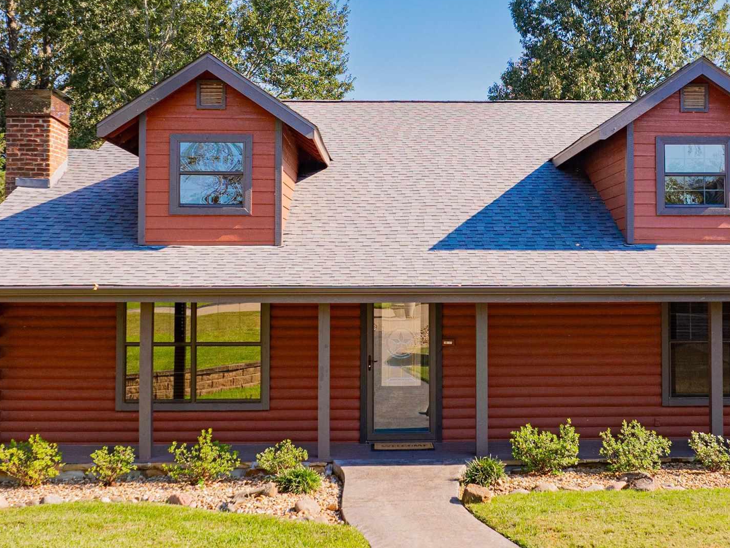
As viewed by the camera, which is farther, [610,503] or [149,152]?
[149,152]

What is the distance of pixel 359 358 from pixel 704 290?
5.00m

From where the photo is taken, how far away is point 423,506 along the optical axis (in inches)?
316

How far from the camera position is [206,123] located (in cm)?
1121

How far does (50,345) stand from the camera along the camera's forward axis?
1104 centimetres

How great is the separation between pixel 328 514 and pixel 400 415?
3.72m

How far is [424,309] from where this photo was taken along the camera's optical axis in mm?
13245

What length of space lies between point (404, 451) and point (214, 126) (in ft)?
18.4

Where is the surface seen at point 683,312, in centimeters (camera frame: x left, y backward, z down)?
(-490, -1058, 58)

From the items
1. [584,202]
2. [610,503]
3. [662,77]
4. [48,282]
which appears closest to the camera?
[610,503]

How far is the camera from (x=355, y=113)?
49.2 ft

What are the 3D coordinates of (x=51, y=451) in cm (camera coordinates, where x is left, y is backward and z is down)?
(403, -1013, 231)

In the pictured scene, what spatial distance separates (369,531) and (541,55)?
76.3 feet

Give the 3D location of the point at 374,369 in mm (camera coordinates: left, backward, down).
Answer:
(-191, -11150, 1445)

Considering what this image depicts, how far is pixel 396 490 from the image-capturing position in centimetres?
865

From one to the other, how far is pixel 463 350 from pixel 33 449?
5910mm

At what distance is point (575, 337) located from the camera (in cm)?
1064

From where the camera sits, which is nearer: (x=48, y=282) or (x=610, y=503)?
(x=610, y=503)

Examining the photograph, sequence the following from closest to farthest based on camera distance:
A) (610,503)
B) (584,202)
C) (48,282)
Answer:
(610,503) < (48,282) < (584,202)

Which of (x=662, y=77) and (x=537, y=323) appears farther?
(x=662, y=77)

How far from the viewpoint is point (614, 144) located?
449 inches

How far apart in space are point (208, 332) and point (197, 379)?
0.69 meters

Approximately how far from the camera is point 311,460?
10255mm
